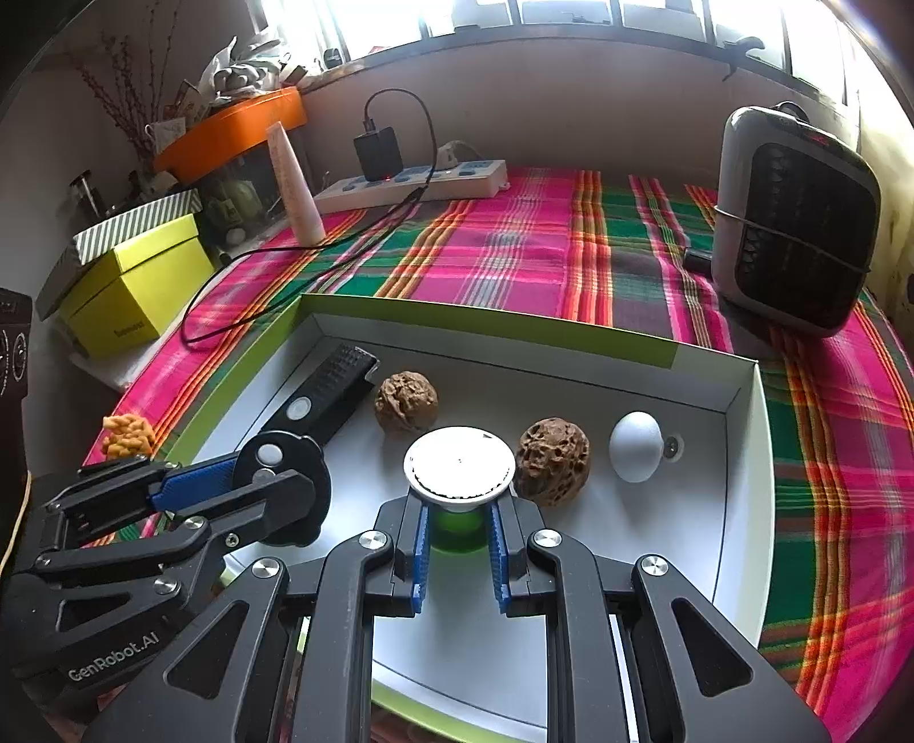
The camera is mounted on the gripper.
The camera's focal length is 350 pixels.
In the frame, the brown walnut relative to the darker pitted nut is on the left.
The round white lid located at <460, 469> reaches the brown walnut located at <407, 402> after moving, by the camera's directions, 2.0 cm left, 1.8 cm up and 3.7 cm forward.
